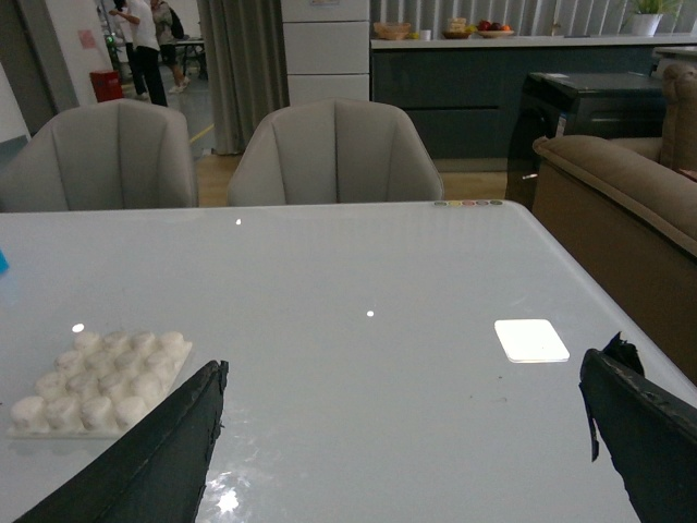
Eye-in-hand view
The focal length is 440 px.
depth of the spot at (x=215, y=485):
14 inches
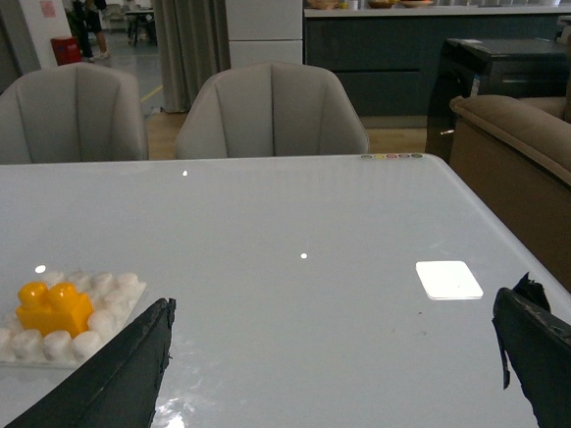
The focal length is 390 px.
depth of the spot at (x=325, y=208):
27 inches
